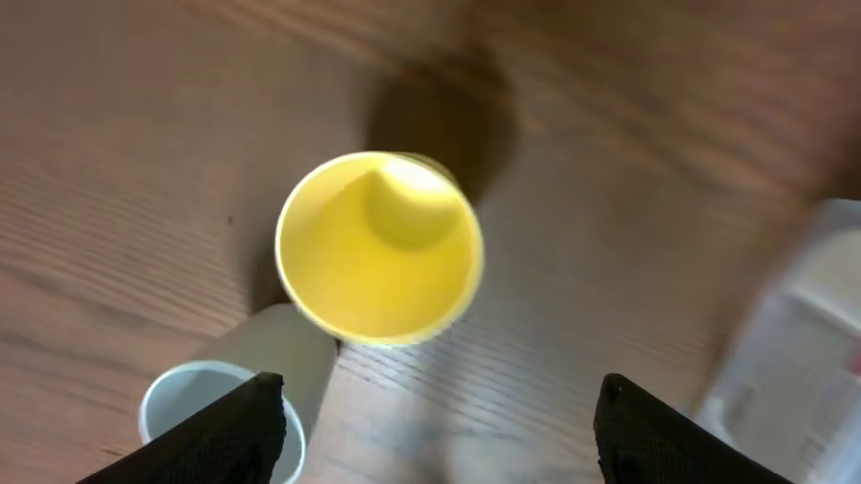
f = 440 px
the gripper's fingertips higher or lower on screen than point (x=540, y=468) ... Higher.
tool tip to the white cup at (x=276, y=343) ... 5.8 in.
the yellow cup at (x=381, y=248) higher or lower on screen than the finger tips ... Higher.
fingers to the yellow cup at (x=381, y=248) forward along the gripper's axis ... 5.6 in.
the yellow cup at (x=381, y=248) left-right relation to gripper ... Left.
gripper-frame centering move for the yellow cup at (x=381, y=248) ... Left by 1.3 in / down by 1.3 in.
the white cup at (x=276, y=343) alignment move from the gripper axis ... Left by 3.2 in / down by 2.6 in.
